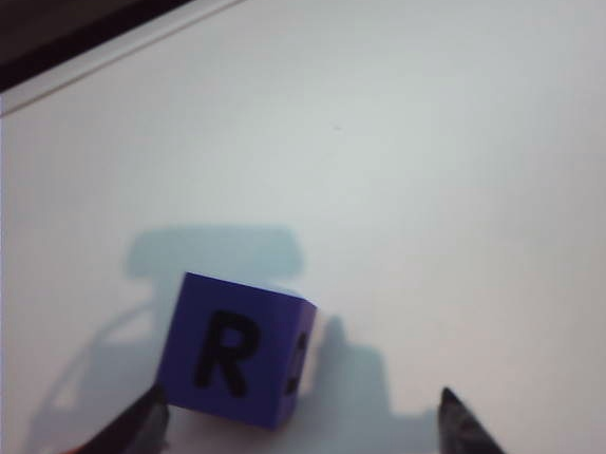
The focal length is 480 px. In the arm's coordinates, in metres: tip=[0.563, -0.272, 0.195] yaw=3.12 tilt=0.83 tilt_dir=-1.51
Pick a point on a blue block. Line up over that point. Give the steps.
Blue block: at (233, 359)
Where the gripper would land: (352, 387)
Error right in the picture ~ -0.041 m
Error up in the picture ~ 0.010 m
Picture right, in the arm's axes = (cos(yaw), sin(yaw)) = (cos(3.12), sin(3.12)) = (-1.000, 0.022)
Picture up, in the arm's axes = (-sin(yaw), cos(yaw)) = (-0.022, -1.000)
Move = error right * picture right + error up * picture up = -0.041 * (-1.000, 0.022) + 0.010 * (-0.022, -1.000) = (0.041, -0.011) m
Goal = tip + move = (0.563, -0.272) + (0.041, -0.011) = (0.604, -0.283) m
Length of the move = sqrt(0.041**2 + (-0.011)**2) = 0.042 m
Lined up before the move (within 0.02 m)? 0.042 >= 0.02, so no
